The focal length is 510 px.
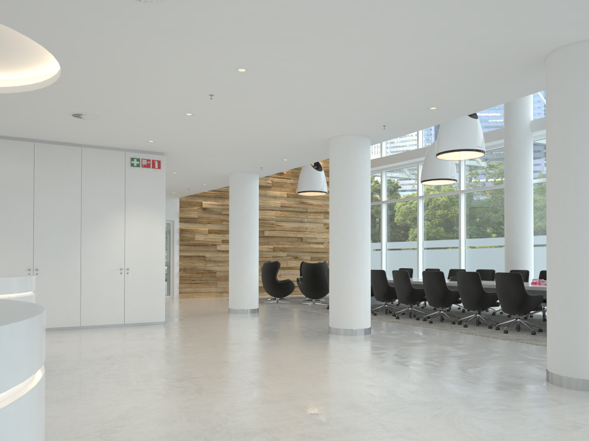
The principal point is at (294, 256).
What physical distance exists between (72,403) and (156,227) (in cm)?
539

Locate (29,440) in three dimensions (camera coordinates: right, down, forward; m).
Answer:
(-0.67, 0.46, 1.28)

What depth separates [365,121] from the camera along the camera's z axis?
23.4 ft

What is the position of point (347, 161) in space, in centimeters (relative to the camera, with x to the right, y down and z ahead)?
(81, -146, 786)

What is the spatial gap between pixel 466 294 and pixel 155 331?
5290 millimetres

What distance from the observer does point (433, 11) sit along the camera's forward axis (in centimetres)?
400

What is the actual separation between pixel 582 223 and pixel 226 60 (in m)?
3.62

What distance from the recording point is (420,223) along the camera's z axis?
1597cm

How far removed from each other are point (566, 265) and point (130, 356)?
4.79m

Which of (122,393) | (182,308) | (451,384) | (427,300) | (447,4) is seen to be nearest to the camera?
(447,4)

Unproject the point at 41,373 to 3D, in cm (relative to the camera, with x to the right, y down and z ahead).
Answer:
(-73, 34, 148)

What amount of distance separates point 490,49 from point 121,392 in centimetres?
454

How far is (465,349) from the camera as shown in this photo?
6568mm

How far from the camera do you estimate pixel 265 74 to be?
17.5 feet

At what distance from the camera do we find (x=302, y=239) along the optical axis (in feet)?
58.5

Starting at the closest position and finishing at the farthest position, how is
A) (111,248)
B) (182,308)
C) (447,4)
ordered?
(447,4)
(111,248)
(182,308)

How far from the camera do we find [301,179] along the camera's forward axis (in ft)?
47.4

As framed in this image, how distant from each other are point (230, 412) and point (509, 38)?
12.9ft

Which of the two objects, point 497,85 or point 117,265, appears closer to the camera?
point 497,85

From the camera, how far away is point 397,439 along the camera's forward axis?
3251 millimetres

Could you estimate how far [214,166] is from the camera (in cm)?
1049

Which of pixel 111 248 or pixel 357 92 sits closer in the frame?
pixel 357 92

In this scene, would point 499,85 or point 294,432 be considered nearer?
point 294,432
